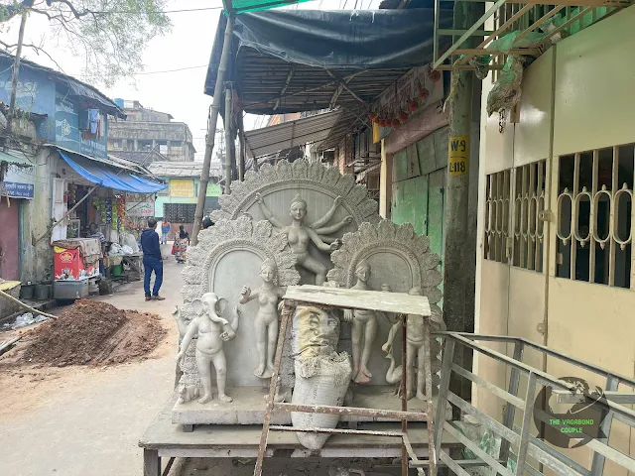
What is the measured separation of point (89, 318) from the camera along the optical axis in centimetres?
765

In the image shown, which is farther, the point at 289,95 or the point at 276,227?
the point at 289,95

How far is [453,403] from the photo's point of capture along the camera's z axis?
113 inches

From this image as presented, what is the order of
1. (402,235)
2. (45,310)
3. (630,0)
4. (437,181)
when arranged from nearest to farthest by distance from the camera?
(630,0), (402,235), (437,181), (45,310)

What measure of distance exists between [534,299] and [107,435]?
159 inches

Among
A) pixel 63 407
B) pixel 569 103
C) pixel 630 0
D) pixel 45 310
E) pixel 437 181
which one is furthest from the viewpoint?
pixel 45 310

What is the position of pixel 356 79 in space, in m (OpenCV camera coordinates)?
(0.55, -2.23, 6.68)

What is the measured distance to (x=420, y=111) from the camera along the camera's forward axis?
23.3 ft

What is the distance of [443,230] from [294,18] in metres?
3.61

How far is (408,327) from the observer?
360 cm

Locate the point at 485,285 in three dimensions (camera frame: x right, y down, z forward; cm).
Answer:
(160, 45, 451)

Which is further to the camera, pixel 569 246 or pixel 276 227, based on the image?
pixel 276 227

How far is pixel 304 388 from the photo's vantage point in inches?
126

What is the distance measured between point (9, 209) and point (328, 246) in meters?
9.08

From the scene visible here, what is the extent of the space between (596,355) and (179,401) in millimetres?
2757

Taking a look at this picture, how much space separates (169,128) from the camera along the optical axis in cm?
3350

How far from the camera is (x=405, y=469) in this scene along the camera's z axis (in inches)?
118

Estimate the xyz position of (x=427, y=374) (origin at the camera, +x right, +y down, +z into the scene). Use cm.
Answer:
(60, 74, 259)

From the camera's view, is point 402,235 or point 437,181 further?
point 437,181

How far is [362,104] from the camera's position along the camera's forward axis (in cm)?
841

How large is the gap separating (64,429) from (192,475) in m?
1.63

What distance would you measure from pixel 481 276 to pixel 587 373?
69.3 inches

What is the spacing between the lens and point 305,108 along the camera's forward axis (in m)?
8.09
